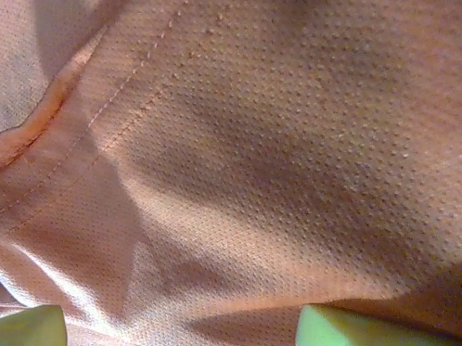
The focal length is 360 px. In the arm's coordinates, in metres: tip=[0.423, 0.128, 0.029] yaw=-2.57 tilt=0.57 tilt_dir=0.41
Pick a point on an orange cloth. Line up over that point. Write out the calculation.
Orange cloth: at (253, 156)
Spot straight below the gripper: (205, 298)
Gap right in the image ~ 0.010 m
Gap up in the image ~ 0.042 m
Image right, in the arm's axes = (cos(yaw), sin(yaw)) = (cos(-2.57), sin(-2.57)) = (-0.841, -0.541)
Image up, in the arm's axes = (-sin(yaw), cos(yaw)) = (0.541, -0.841)
Move = gap right * image right + gap up * image up = 0.010 * (-0.841, -0.541) + 0.042 * (0.541, -0.841) = (0.014, -0.041) m
Target = tip + move = (0.423, 0.128) + (0.014, -0.041) = (0.437, 0.087) m
Length of the move = sqrt(0.014**2 + (-0.041)**2) = 0.043 m
Lined up before moving (within 0.02 m)? 0.043 >= 0.02, so no
